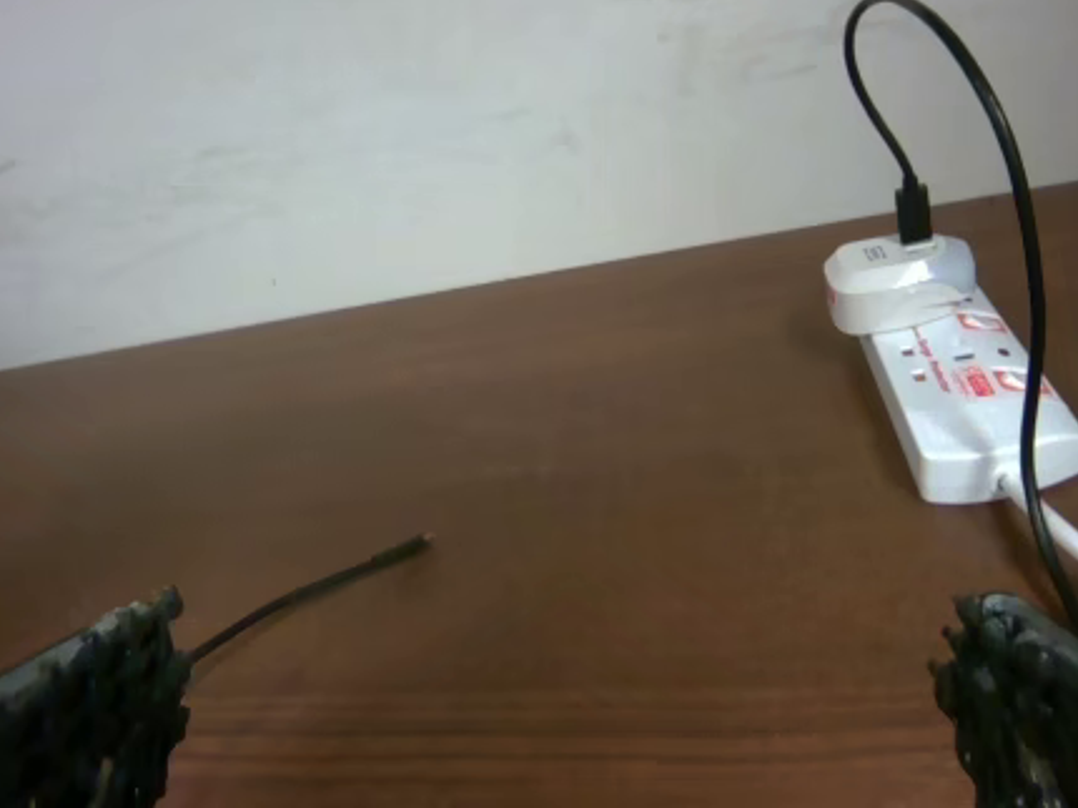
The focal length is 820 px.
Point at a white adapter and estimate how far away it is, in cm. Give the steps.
Position in the image: (896, 284)
Endpoints: (827, 293), (973, 269)
Size in the image = √((973 − 827)² + (293 − 269)²) = 148 px
Physical size ≈ 7.2 cm
Depth = focal length × physical size / size in the image = 820 × 7.2 / 148 = 39.9 cm
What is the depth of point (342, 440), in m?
0.494
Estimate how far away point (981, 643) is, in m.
0.089
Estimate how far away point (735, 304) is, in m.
0.523
